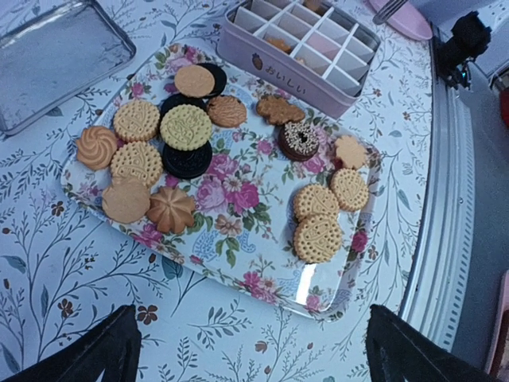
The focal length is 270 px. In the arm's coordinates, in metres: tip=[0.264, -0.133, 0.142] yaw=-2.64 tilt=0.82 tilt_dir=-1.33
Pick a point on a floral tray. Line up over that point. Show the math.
Floral tray: pixel (237, 244)
Going straight down, the gripper lands at: (210, 298)
Gap right in the image: about 0.022 m
Gap up in the image: about 0.049 m
Image right, in the arm's axes = (cos(yaw), sin(yaw)) = (cos(-2.64), sin(-2.64)) = (-0.877, -0.481)
Image up, in the arm's axes = (-sin(yaw), cos(yaw)) = (0.481, -0.877)
Move = gap right * image right + gap up * image up = 0.022 * (-0.877, -0.481) + 0.049 * (0.481, -0.877) = (0.004, -0.054) m
New position = tip + move = (0.264, -0.133) + (0.004, -0.054) = (0.268, -0.187) m
Distance to move = sqrt(0.004^2 + (-0.054)^2) = 0.054 m
Lined up already (within 0.02 m)? 0.054 >= 0.02, so no
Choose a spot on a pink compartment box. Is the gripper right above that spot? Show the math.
Pink compartment box: pixel (322, 55)
Going straight down, the gripper lands at: (210, 298)
Gap right in the image: about 0.107 m
Gap up in the image: about 0.258 m
Image right, in the arm's axes = (cos(yaw), sin(yaw)) = (cos(-2.64), sin(-2.64)) = (-0.877, -0.481)
Image up, in the arm's axes = (-sin(yaw), cos(yaw)) = (0.481, -0.877)
Move = gap right * image right + gap up * image up = 0.107 * (-0.877, -0.481) + 0.258 * (0.481, -0.877) = (0.030, -0.278) m
New position = tip + move = (0.264, -0.133) + (0.030, -0.278) = (0.294, -0.411) m
Distance to move = sqrt(0.030^2 + (-0.278)^2) = 0.280 m
Lined up (within 0.02 m)? 0.280 >= 0.02, so no
